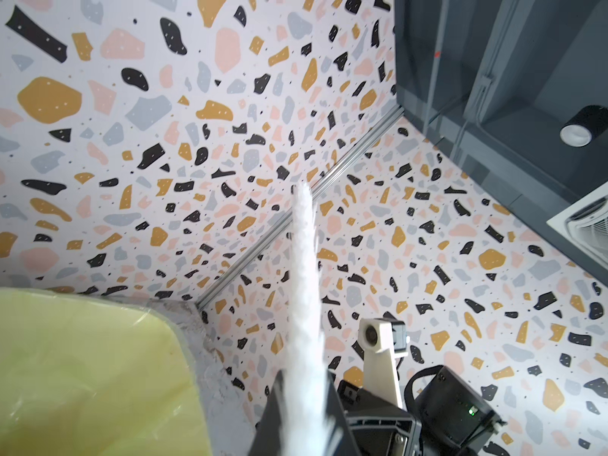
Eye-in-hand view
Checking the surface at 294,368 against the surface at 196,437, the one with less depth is the surface at 294,368.
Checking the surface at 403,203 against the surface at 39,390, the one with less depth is the surface at 39,390.
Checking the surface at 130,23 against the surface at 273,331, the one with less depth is the surface at 130,23.
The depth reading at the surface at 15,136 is 0.346 m.
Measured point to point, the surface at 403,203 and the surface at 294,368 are 0.816 m apart.
